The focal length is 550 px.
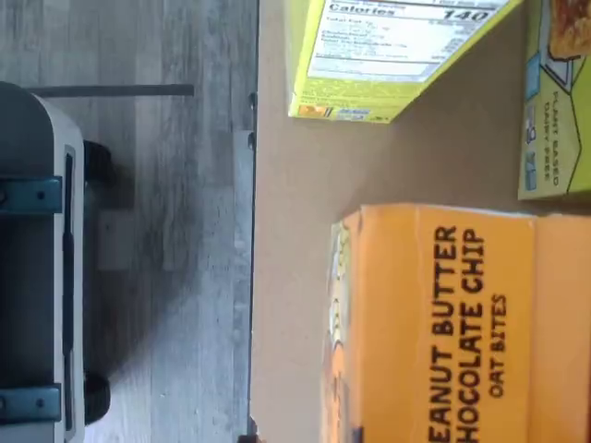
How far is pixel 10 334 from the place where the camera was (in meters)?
0.65

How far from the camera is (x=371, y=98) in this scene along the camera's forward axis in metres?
0.22

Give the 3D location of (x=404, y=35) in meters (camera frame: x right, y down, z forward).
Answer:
(0.028, -0.054, 0.153)

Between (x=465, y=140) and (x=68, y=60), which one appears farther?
(x=68, y=60)

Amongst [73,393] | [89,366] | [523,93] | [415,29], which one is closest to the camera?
[415,29]

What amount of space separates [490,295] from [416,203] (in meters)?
0.15

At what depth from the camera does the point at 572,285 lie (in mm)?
118

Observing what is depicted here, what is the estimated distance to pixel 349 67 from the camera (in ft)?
0.60

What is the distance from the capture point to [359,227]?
12.3cm

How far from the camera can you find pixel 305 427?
0.26 m

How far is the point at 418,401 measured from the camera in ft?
0.38

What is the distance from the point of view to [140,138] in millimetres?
991

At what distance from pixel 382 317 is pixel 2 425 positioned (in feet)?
2.13

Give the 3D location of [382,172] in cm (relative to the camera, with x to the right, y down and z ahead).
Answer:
(3.8, -2.8, 26.5)

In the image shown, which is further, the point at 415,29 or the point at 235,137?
the point at 235,137

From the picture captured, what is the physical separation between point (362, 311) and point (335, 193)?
0.15 m

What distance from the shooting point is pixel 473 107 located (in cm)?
26.6

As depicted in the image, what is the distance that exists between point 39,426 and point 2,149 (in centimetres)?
32.3

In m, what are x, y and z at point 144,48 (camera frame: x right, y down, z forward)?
(-0.282, -0.325, 0.995)

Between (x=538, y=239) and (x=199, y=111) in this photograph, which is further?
(x=199, y=111)

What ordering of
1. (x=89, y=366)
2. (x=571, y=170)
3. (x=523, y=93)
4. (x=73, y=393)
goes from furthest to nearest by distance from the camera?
(x=89, y=366) > (x=73, y=393) > (x=523, y=93) > (x=571, y=170)

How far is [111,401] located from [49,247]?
1.397 feet

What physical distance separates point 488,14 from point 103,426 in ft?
3.30
